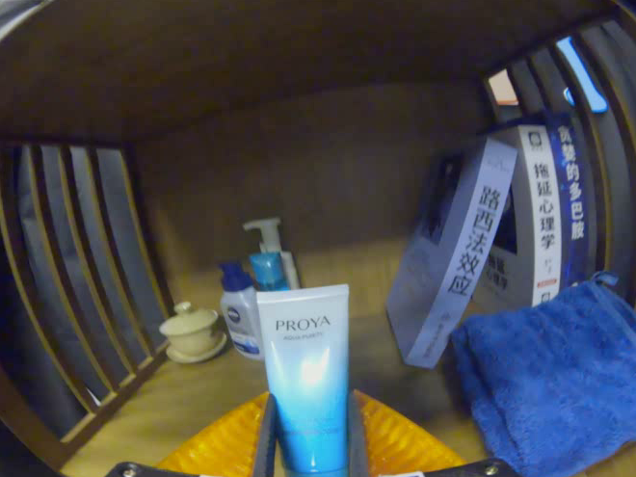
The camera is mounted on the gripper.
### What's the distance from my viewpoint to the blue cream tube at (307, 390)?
118 millimeters

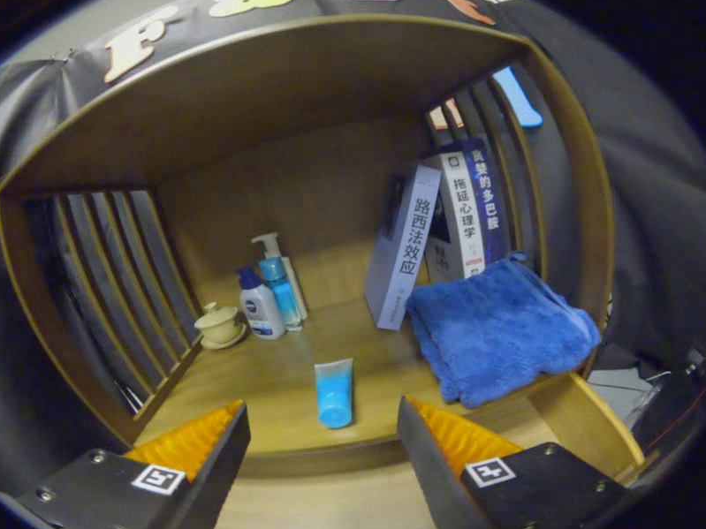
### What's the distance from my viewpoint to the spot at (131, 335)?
309 millimeters

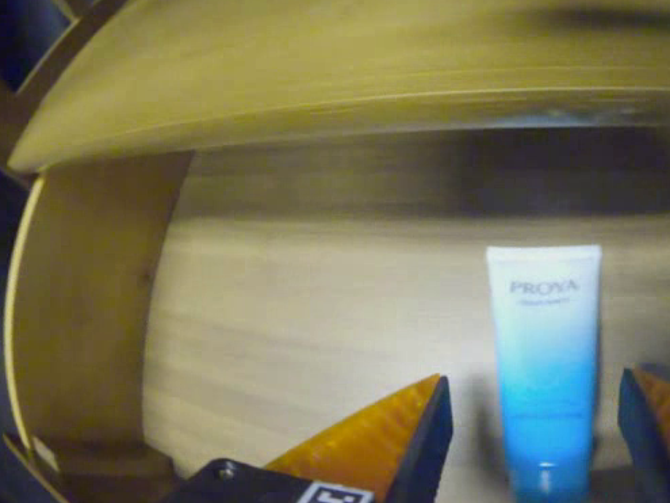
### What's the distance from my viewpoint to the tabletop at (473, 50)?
91 millimeters

